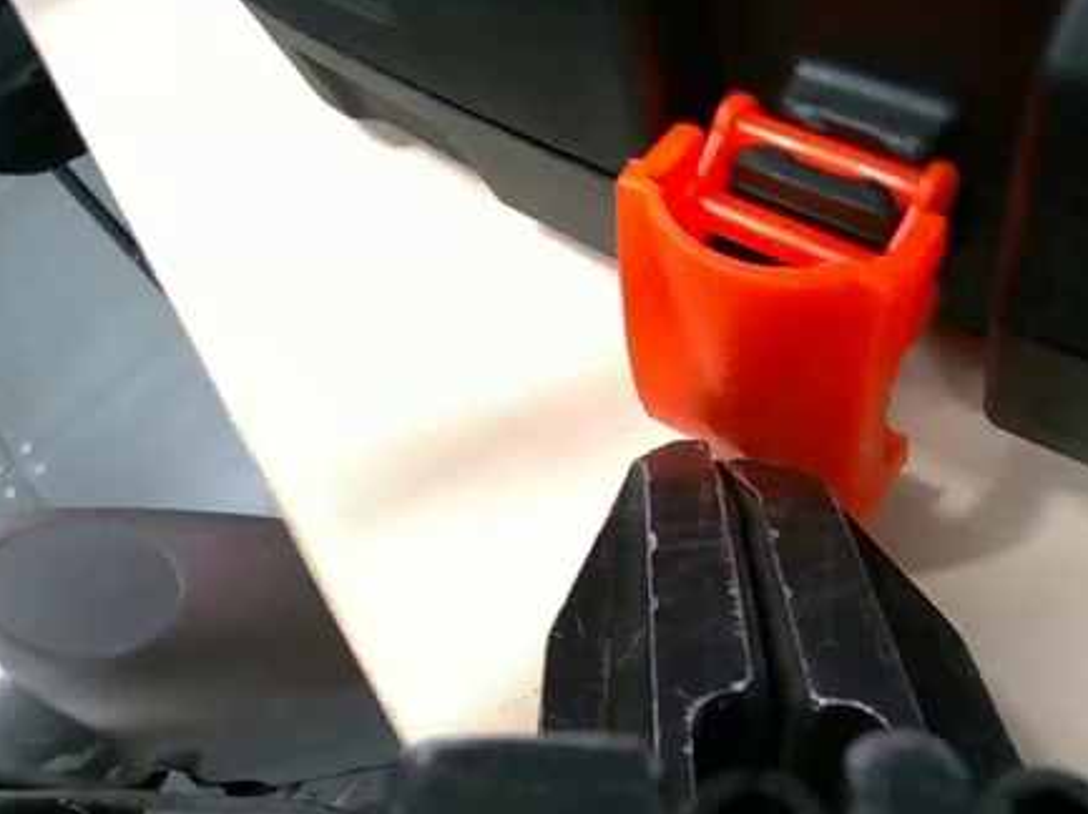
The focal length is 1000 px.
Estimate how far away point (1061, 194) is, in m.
0.075
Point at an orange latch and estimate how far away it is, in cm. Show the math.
Location: (767, 350)
Edges: (619, 243), (910, 341)
Span in the image = √((910 - 619)² + (341 - 243)²) = 307 px
True span ≈ 3.0 cm
Depth = focal length · true span / span in the image = 1000 · 3.0 / 307 = 9.8 cm
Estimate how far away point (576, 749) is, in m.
0.062
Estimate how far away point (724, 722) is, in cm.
6.6
